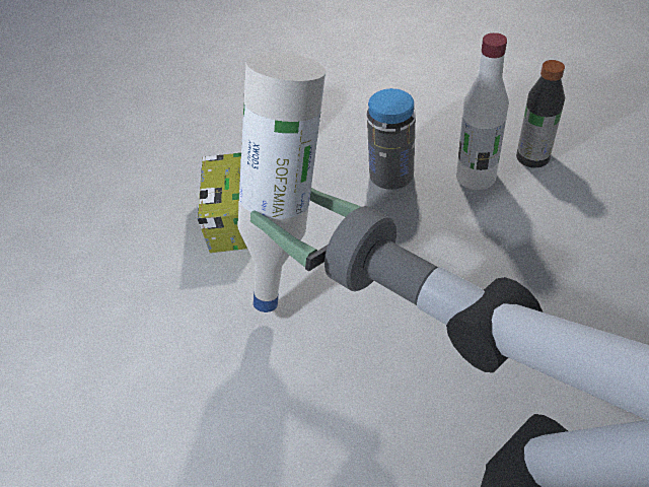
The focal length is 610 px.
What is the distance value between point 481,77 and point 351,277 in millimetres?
353

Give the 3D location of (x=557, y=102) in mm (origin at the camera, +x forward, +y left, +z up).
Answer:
(829, -323, 195)

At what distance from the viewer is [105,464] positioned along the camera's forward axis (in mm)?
680

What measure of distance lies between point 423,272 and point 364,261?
6.2 centimetres

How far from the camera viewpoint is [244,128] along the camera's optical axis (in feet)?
1.999

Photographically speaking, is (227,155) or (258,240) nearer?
(258,240)

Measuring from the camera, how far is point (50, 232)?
3.005 ft

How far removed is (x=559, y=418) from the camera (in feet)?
2.169

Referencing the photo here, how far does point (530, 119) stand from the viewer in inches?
33.86

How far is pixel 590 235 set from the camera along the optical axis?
2.698 ft

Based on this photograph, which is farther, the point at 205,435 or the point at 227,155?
the point at 227,155

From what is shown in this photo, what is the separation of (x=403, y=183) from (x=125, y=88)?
1.862ft

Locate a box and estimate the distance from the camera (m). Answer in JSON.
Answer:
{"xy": [220, 202], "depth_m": 0.826}

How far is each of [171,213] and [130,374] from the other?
264 millimetres

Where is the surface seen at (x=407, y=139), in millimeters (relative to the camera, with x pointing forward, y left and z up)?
(841, -114, 144)

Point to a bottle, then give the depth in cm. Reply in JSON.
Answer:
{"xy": [542, 117], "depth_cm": 84.5}

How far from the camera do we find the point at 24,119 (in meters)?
1.102

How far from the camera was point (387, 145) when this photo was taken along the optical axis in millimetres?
842

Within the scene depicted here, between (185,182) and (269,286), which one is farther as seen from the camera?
(185,182)
